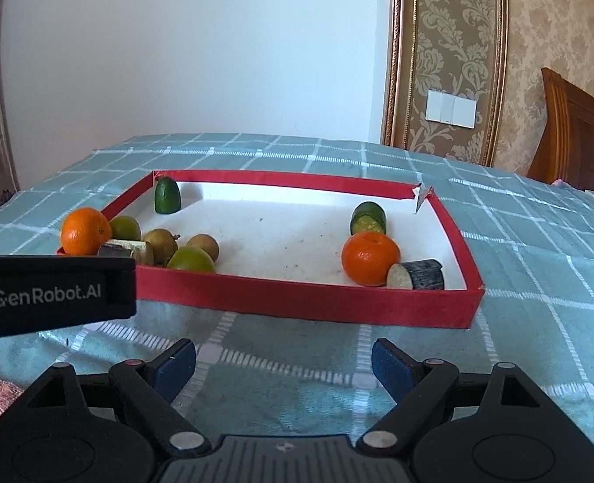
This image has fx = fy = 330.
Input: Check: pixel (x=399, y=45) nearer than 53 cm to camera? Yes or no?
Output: no
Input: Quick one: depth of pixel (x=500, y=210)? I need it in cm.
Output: Pixel (x=500, y=210) sits about 41.2 cm away.
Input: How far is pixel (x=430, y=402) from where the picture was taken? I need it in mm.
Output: Pixel (x=430, y=402) sits about 66 mm away.
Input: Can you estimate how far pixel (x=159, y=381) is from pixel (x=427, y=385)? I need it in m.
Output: Around 0.075 m.
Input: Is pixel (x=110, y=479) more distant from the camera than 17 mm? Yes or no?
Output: yes
